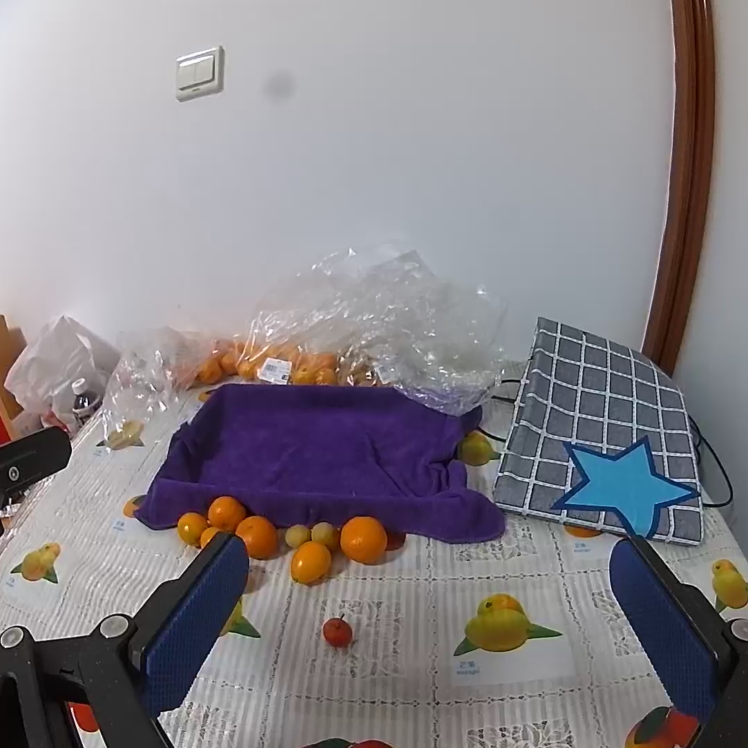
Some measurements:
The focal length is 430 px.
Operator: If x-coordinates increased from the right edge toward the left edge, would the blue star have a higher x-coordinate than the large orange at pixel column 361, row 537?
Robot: no
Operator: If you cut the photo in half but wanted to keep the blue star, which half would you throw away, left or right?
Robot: left
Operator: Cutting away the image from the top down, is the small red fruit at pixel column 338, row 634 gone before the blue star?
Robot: no
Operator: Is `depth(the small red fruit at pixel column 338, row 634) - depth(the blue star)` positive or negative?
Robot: negative
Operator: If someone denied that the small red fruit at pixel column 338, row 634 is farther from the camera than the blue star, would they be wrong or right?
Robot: right
